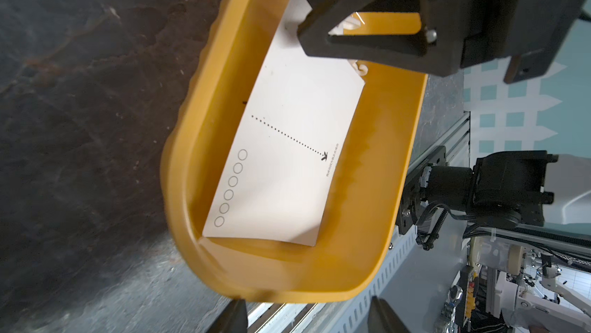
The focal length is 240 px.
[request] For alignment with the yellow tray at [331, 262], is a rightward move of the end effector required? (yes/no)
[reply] yes
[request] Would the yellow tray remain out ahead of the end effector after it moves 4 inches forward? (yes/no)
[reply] no
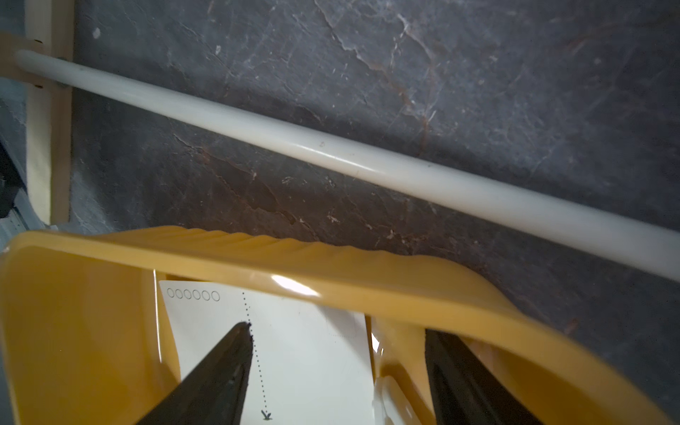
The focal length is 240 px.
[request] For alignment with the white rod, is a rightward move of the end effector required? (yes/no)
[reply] yes
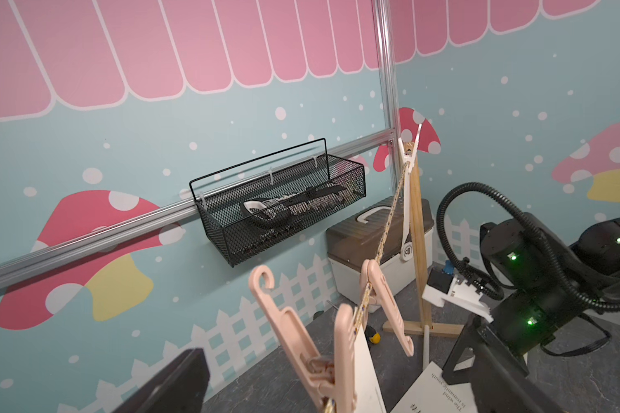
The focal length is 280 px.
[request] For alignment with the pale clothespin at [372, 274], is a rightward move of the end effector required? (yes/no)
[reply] yes
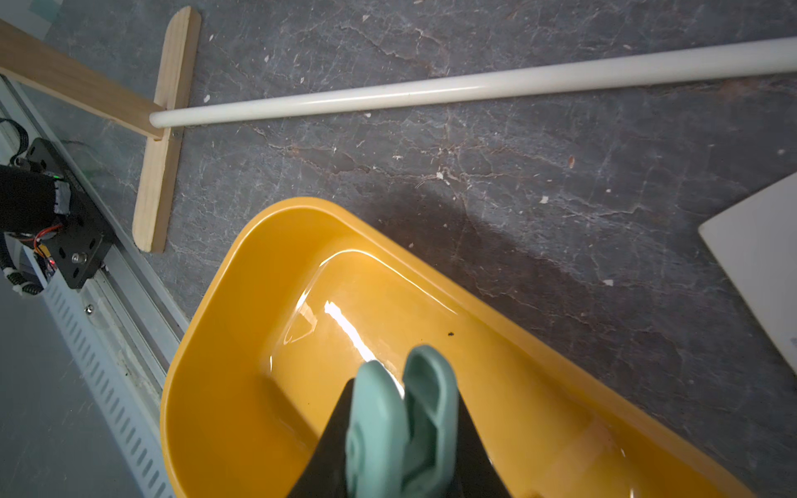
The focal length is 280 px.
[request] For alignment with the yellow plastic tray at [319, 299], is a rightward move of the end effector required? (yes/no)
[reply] no
